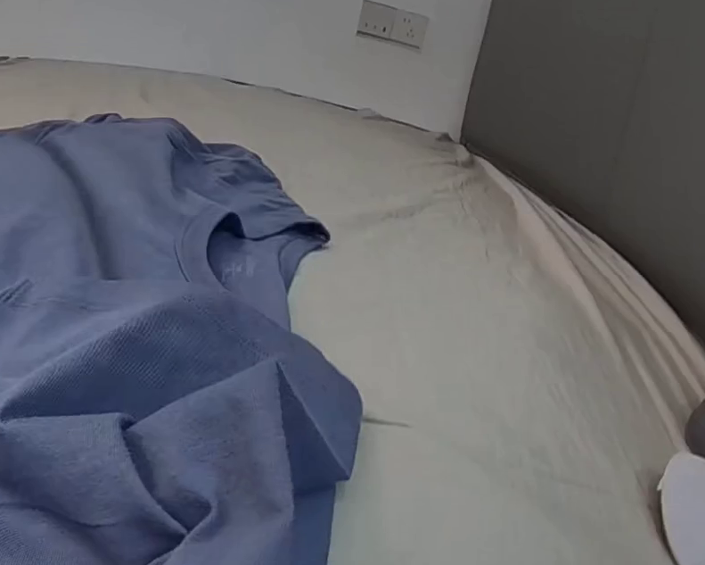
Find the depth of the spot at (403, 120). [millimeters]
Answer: About 1402 millimetres.
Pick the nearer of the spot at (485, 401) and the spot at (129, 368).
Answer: The spot at (129, 368).
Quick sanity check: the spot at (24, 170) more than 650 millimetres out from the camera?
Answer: No.
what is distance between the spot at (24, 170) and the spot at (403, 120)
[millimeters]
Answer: About 1201 millimetres.
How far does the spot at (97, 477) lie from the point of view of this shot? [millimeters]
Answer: About 110 millimetres.
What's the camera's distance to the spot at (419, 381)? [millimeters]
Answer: About 248 millimetres.
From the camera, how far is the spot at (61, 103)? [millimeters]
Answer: About 648 millimetres.
